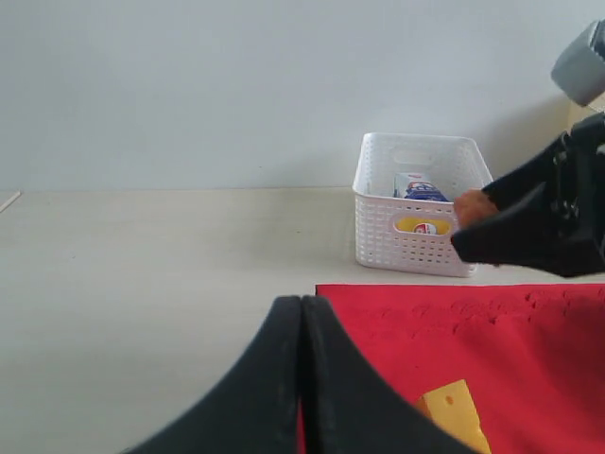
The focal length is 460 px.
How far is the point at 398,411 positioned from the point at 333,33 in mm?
606

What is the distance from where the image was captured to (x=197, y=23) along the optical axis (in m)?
0.609

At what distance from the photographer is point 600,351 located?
39.6 cm

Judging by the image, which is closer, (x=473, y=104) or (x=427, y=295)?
(x=427, y=295)

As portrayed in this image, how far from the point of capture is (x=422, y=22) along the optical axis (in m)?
0.613

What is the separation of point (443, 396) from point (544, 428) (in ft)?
0.273

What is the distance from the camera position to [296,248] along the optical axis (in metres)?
0.559

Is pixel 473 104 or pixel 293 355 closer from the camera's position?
pixel 293 355

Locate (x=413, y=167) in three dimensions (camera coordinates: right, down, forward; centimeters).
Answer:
(16.5, -5.6, 68.1)

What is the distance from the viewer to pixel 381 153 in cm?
67.8

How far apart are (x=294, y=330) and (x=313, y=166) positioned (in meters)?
0.611

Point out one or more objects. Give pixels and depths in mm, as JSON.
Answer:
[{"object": "carton", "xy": [416, 188], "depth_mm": 593}]

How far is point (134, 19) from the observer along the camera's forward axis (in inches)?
23.99

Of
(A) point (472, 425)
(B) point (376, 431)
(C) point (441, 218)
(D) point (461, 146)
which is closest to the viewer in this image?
(B) point (376, 431)

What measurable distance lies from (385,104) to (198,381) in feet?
1.478

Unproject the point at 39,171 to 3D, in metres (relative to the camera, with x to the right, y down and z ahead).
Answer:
(-0.388, -0.051, 0.698)

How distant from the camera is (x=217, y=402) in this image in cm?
7.0

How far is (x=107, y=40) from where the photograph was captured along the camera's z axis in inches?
24.42
